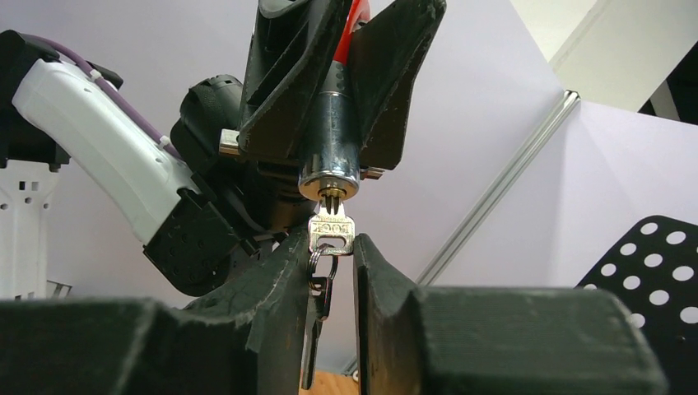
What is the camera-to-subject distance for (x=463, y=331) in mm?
32

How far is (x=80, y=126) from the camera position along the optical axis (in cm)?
27.6

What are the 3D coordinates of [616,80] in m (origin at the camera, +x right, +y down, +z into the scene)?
(1.036, -0.439, 1.333)

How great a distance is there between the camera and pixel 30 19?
458 millimetres

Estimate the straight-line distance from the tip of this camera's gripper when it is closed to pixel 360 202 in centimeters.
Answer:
63.5

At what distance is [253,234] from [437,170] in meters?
0.652

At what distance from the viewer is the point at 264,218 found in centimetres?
24.9

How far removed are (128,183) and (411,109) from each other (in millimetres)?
587

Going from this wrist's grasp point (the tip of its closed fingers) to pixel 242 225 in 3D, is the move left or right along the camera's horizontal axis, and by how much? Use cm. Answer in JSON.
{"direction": "left", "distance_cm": 6.6}

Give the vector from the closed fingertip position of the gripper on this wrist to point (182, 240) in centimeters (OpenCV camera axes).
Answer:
(-10.7, 1.3, 9.4)

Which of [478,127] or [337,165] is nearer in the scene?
[337,165]

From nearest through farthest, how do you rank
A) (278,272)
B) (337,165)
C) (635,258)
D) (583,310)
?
(583,310) → (278,272) → (337,165) → (635,258)

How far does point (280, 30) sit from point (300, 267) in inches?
4.52

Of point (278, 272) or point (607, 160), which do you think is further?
point (607, 160)

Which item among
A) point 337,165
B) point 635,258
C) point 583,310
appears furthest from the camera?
point 635,258

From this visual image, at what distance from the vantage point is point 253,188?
0.235 metres

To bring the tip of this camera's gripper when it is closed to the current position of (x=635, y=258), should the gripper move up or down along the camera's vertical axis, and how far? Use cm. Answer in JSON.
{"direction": "down", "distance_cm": 7.7}

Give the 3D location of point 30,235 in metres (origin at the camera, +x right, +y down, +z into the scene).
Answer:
(-0.292, 0.037, 0.325)

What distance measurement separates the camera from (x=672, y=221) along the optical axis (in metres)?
0.517

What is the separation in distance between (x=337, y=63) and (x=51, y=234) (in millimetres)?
662

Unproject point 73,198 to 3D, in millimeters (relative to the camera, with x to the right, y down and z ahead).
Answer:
(-439, 5, 565)

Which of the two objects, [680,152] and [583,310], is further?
[680,152]

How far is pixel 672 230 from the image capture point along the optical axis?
0.507 m

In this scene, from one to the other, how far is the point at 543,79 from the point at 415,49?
90.1 cm

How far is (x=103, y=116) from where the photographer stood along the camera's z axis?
0.275m

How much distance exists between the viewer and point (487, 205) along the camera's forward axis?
3.021 ft

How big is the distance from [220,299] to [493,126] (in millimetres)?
878
